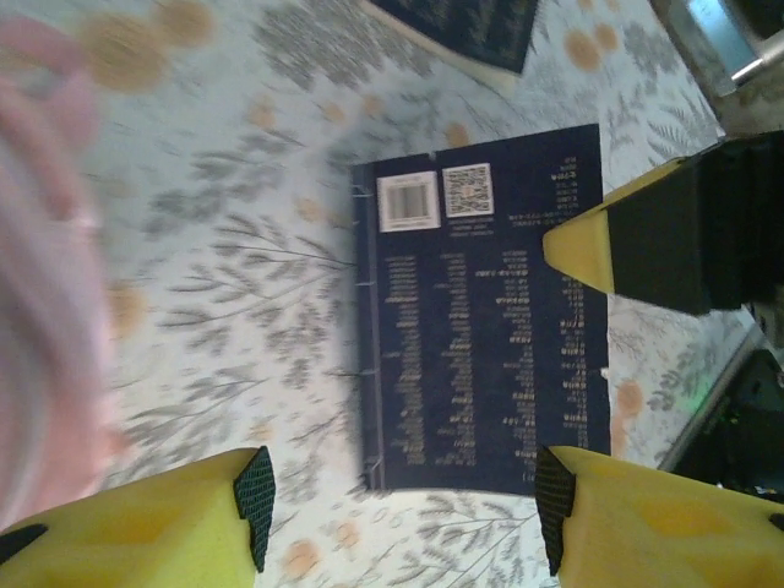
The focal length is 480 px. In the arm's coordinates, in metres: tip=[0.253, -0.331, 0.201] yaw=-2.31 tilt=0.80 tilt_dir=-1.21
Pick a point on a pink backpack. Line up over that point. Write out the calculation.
Pink backpack: at (55, 415)
Spot straight below the gripper: (260, 435)
Offset right in the image ≈ -0.084 m
Offset up in the image ≈ 0.012 m
Image right, in the arm's axes = (cos(yaw), sin(yaw)) = (cos(-2.31), sin(-2.31)) = (-0.674, -0.739)
Image up, in the arm's axes = (-sin(yaw), cos(yaw)) = (0.739, -0.674)
Move = offset right × image right + offset up × image up = -0.084 × (-0.674, -0.739) + 0.012 × (0.739, -0.674) = (0.065, 0.054) m
New position = tip + move = (0.253, -0.331) + (0.065, 0.054) = (0.318, -0.277) m
Length of the move = √(0.065² + 0.054²) = 0.085 m
Lined up to begin with (within 0.02 m)? 0.085 ≥ 0.02, so no
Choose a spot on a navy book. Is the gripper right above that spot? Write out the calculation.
Navy book: at (483, 343)
Spot straight below the gripper: (260, 435)
Offset right in the image ≈ 0.095 m
Offset up in the image ≈ 0.044 m
Image right, in the arm's axes = (cos(yaw), sin(yaw)) = (cos(-2.31), sin(-2.31)) = (-0.674, -0.739)
Image up, in the arm's axes = (-sin(yaw), cos(yaw)) = (0.739, -0.674)
Move = offset right × image right + offset up × image up = 0.095 × (-0.674, -0.739) + 0.044 × (0.739, -0.674) = (-0.032, -0.100) m
New position = tip + move = (0.253, -0.331) + (-0.032, -0.100) = (0.221, -0.431) m
Length of the move = √((-0.032)² + (-0.100)²) = 0.105 m
Lined up (within 0.02 m)? 0.105 ≥ 0.02, so no
